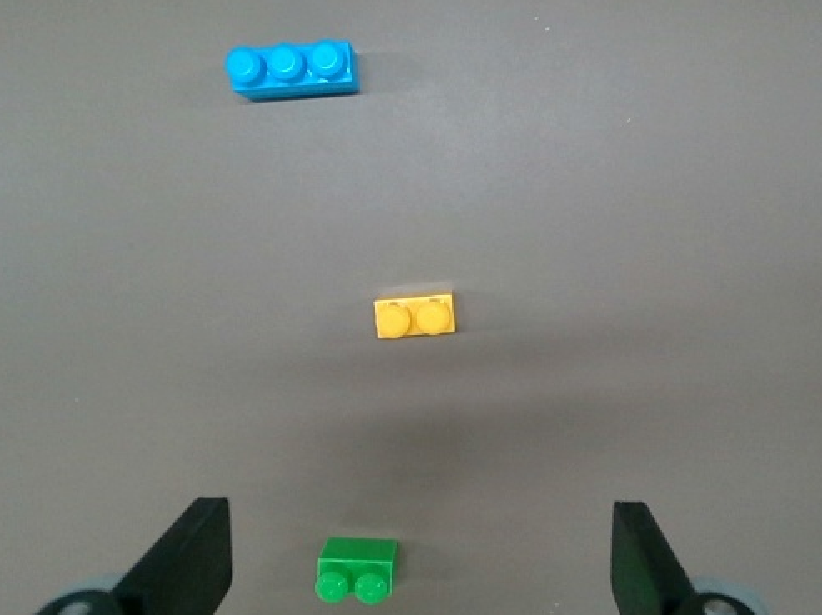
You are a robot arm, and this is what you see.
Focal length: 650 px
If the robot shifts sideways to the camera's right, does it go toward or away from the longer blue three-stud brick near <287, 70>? away from
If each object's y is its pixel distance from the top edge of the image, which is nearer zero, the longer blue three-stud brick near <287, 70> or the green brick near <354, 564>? the longer blue three-stud brick
